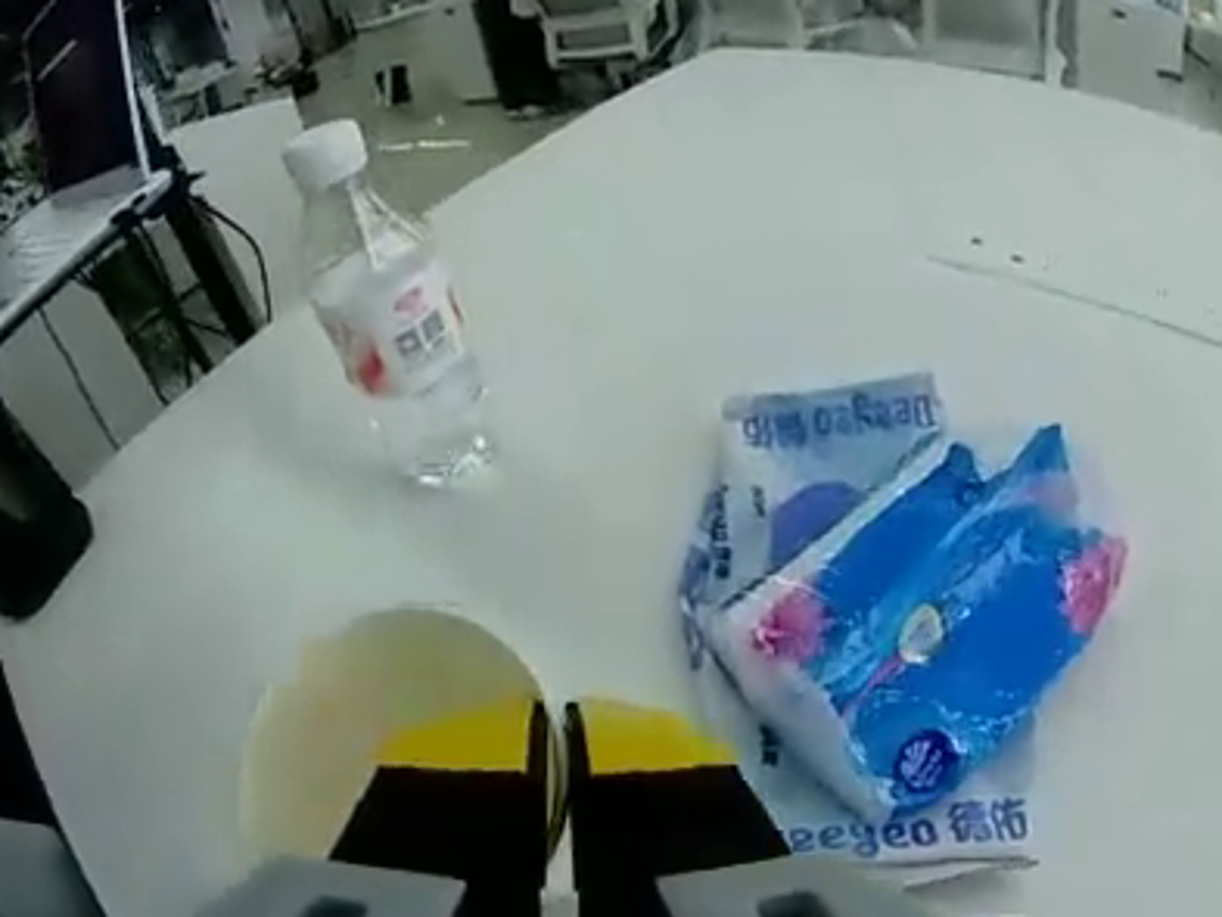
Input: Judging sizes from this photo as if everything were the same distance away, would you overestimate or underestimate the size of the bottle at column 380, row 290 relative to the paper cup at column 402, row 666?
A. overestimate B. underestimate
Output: B
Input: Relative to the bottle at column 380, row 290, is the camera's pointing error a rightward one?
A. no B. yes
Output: B
